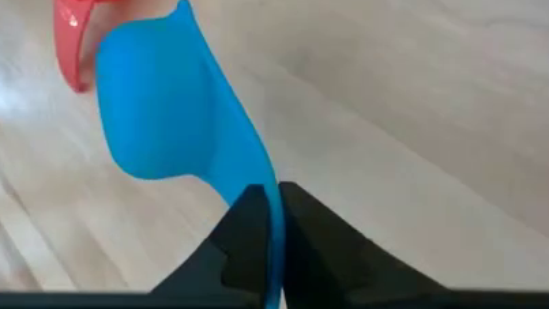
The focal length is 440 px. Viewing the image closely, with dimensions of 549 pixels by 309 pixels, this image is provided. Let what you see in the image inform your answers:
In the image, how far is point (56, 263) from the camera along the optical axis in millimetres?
350

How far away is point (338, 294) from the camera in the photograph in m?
0.061

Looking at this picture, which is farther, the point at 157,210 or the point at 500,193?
the point at 157,210

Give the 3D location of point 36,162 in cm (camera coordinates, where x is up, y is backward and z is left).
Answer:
(-0.7, -35.4, 20.3)

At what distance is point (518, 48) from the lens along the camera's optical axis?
162 mm

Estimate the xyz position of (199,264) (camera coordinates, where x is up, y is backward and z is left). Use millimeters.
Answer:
(-16, -66, 11)

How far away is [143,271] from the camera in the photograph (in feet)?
0.945

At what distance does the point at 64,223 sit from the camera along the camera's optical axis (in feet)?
1.104

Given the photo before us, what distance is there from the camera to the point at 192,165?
0.145 metres

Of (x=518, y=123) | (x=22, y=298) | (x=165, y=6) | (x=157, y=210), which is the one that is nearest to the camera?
(x=22, y=298)

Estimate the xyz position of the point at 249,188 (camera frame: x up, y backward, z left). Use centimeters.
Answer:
(-0.8, -10.2, 0.6)

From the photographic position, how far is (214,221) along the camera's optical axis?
249 mm

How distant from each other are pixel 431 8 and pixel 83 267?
29.4cm

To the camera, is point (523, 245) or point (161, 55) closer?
point (161, 55)

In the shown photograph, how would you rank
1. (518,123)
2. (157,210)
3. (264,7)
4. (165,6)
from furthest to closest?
(157,210) → (165,6) → (264,7) → (518,123)

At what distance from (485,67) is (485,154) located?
0.032 m

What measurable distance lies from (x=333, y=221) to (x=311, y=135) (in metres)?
0.126

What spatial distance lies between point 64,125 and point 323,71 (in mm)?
222

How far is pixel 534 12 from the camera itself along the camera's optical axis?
15.8cm

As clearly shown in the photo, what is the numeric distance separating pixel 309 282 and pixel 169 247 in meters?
0.214

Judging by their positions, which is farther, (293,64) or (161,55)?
(293,64)

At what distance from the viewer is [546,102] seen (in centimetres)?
15.9

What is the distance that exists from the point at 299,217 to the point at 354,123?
11.8cm
